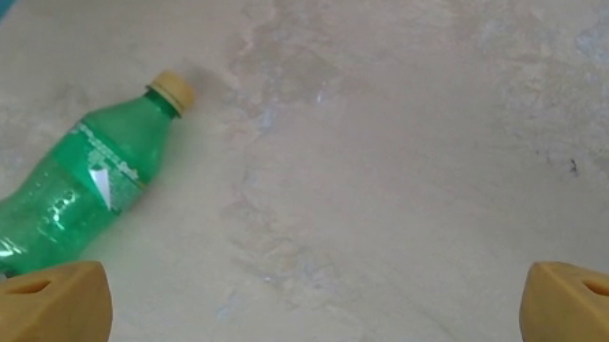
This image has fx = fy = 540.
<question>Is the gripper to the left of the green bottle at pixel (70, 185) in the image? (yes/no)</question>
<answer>no</answer>
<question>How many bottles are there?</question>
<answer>One</answer>
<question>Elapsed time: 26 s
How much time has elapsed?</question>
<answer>26 s</answer>
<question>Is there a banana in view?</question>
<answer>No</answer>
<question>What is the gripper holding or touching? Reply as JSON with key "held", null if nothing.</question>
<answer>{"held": null}</answer>
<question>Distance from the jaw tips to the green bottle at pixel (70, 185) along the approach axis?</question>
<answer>19.0 centimeters</answer>
